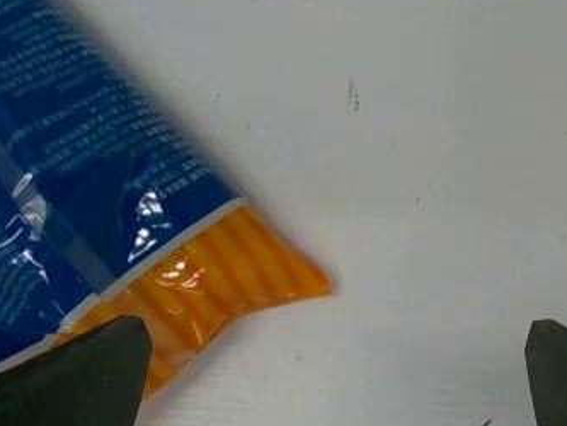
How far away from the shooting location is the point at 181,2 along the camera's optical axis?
0.369 meters

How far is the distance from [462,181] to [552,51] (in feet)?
0.281

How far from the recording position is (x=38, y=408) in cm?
10.5

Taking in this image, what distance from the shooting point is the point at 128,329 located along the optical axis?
0.143 metres

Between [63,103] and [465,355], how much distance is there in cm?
22.7

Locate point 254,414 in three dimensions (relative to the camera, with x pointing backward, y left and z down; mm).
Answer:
(-339, 14, 103)

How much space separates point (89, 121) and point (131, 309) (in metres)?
0.087

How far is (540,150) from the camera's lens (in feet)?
1.117

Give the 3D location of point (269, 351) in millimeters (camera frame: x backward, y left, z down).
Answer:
(-342, 7, 71)

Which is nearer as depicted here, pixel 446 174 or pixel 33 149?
pixel 33 149

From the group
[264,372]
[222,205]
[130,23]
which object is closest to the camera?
[222,205]

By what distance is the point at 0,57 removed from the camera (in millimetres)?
319

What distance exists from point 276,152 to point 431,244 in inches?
3.69

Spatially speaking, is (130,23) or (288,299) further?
(130,23)

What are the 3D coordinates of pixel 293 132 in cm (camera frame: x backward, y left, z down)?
(-35.4, -0.6, -4.2)

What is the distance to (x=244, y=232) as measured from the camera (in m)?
0.319

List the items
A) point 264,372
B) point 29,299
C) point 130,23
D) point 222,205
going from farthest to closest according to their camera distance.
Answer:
point 130,23, point 264,372, point 222,205, point 29,299

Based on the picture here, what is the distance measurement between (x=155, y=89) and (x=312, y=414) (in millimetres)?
188

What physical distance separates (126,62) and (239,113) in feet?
0.216

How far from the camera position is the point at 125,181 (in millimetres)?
308

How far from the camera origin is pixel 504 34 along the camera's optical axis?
1.147 feet

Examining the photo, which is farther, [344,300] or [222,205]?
[344,300]

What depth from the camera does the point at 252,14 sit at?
364mm
